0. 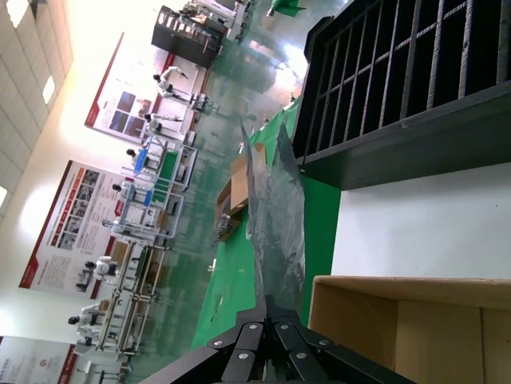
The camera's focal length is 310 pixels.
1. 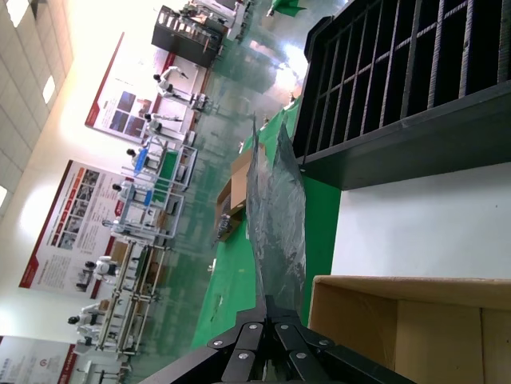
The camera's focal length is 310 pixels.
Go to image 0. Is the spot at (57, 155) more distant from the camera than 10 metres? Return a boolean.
False
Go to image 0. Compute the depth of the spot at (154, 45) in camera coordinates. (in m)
That's 7.20 metres.
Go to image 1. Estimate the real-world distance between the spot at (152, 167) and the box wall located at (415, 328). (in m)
That's roughly 6.16 metres.
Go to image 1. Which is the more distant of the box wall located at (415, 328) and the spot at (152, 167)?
The spot at (152, 167) lies farther out.
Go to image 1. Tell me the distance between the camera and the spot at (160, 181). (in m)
6.16 metres.
